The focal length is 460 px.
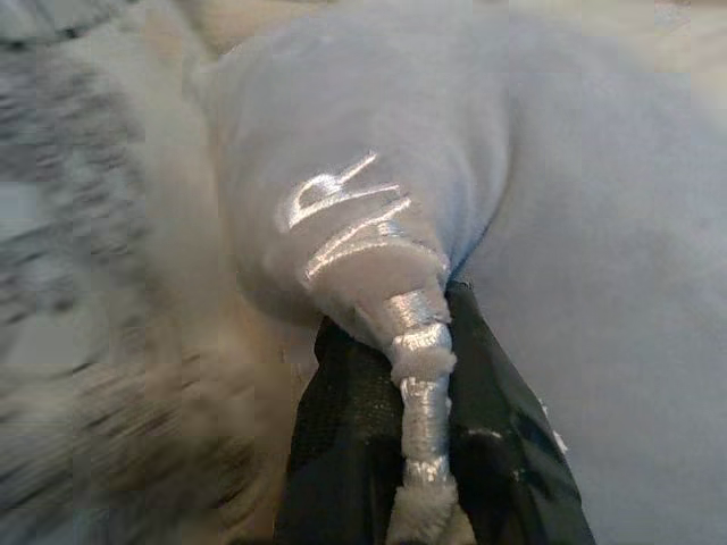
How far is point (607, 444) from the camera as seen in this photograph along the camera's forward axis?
0.287 ft

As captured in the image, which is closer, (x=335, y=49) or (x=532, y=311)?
(x=532, y=311)

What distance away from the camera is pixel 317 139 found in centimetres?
9.3

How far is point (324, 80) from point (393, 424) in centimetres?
8.3

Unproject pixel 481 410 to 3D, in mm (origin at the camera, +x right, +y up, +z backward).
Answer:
(15, -18, -61)

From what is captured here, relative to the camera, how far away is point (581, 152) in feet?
0.359

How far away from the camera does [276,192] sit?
83mm

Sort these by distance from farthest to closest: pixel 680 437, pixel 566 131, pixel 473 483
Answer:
pixel 566 131
pixel 680 437
pixel 473 483

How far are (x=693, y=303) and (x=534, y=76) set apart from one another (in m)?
0.066

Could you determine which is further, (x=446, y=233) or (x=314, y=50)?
(x=314, y=50)

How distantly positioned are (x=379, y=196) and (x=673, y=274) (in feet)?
0.223

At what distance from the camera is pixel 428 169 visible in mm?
88

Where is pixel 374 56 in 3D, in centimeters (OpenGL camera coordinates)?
(0.2, 5.5, -11.7)

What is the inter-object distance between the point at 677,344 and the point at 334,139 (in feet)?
0.260

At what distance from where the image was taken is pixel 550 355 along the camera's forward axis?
0.313 ft

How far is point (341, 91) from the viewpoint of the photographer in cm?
10.6

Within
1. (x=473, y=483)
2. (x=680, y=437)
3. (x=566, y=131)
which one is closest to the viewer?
(x=473, y=483)

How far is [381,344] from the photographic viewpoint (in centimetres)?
6.3

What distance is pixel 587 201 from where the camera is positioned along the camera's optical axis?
10.5 cm

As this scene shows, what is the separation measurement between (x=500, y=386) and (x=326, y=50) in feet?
0.318

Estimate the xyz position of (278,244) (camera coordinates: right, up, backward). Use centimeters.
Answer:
(-1.4, 0.5, -7.2)

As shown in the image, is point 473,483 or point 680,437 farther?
point 680,437

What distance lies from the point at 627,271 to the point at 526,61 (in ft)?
0.202
